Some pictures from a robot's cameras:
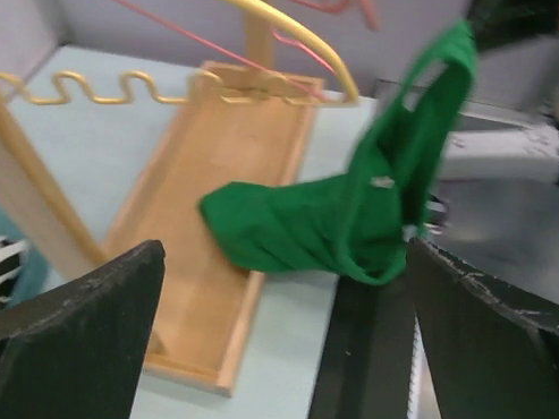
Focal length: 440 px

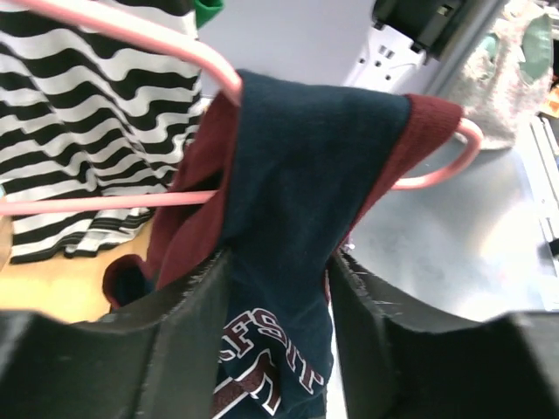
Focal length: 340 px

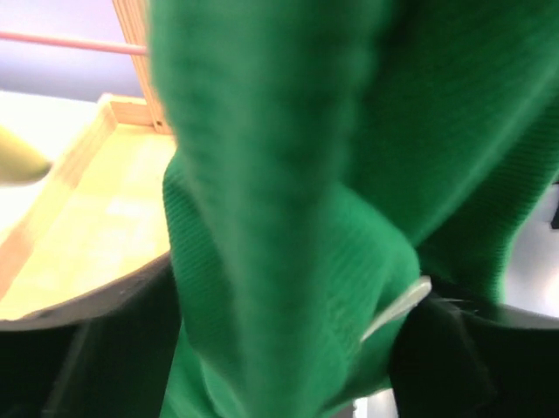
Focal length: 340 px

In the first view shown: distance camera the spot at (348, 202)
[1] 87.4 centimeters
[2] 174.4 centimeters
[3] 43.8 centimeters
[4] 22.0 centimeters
[3]

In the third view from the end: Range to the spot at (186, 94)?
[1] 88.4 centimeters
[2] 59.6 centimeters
[1]

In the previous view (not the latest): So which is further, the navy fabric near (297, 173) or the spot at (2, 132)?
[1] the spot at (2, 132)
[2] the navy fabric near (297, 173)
[1]

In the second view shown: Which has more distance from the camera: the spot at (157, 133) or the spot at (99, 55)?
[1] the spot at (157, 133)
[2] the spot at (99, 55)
[1]

